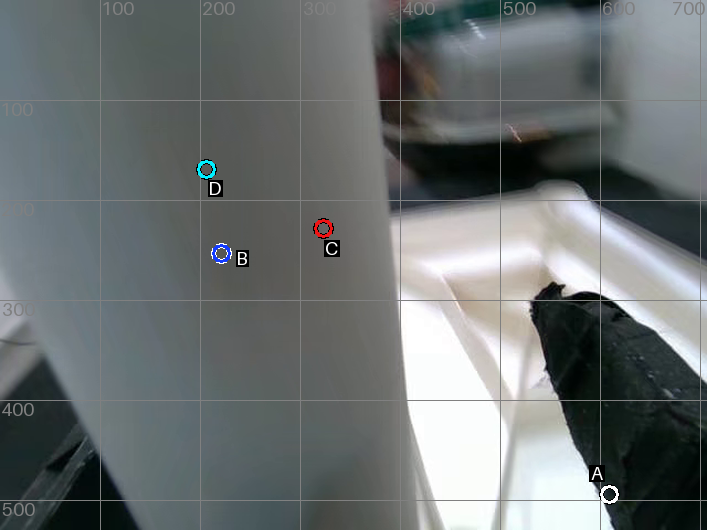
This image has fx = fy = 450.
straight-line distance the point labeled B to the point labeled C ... 11mm
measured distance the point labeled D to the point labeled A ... 78mm
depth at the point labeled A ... 71mm
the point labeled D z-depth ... 41mm
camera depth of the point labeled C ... 49mm
